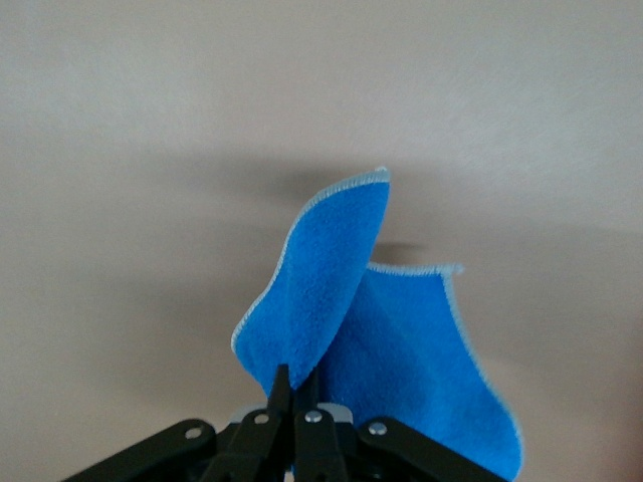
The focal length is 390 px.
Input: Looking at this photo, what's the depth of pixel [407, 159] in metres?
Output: Approximately 0.321 metres.
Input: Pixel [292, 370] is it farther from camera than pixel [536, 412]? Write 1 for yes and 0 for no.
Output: 0
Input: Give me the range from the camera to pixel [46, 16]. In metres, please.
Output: Approximately 0.365 metres.
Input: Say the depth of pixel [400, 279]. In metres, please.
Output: Approximately 0.229 metres.
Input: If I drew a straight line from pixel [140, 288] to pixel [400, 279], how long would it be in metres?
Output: Approximately 0.299 metres.
